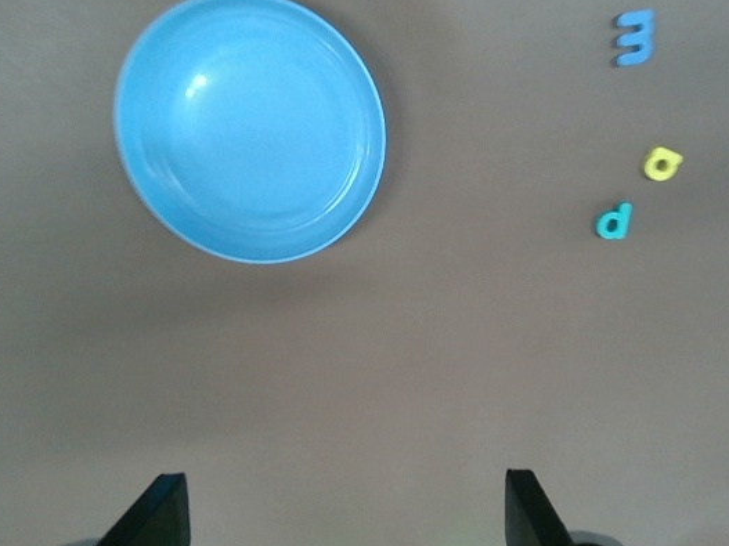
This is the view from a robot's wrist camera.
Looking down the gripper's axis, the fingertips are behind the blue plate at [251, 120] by 0.26 m.
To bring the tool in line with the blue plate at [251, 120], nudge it left.
